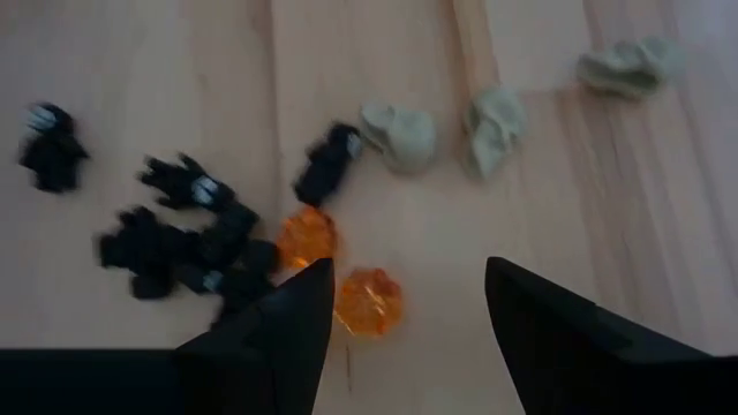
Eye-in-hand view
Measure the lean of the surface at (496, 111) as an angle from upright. 86 deg.
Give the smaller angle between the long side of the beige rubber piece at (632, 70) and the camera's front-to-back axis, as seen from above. 82 deg.
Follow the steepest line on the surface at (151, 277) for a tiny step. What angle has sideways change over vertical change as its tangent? 76 deg.
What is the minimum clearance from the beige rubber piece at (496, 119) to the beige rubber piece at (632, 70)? 3 centimeters.
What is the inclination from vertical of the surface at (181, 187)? 81 deg.
